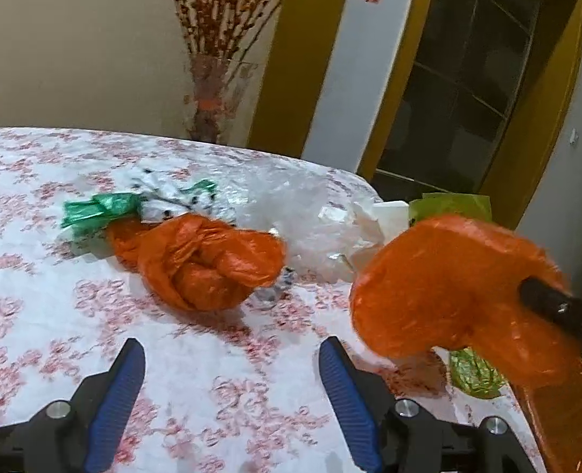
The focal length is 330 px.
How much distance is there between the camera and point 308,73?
816mm

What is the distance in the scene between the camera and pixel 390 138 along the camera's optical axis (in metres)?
1.33

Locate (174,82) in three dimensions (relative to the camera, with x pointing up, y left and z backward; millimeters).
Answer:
(414, 290, -769)

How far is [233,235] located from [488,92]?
1.66 metres

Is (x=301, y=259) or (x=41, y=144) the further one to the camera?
(x=41, y=144)

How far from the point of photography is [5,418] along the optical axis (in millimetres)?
97

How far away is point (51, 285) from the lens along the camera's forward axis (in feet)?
0.59

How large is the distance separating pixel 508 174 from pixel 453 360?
157.9 centimetres

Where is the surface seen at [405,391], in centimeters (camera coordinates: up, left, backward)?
(-10.6, -8.6, -20.7)

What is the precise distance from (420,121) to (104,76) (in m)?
1.21

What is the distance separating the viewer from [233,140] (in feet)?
2.92

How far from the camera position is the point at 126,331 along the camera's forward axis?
0.576 ft

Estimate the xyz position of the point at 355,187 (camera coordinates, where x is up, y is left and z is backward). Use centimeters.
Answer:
(7.8, -10.4, -52.4)

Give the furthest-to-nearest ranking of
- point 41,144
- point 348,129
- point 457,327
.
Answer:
point 348,129 → point 41,144 → point 457,327

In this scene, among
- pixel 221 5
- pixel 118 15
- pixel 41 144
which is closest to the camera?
pixel 41 144

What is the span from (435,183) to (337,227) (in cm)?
144.1

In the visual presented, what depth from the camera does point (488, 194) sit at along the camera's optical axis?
153.6 centimetres

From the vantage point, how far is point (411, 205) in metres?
0.30

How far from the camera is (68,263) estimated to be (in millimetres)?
202

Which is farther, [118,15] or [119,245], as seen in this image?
[118,15]

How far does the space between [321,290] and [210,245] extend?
113mm

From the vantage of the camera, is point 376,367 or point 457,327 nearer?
point 457,327

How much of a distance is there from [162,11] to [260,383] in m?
0.86
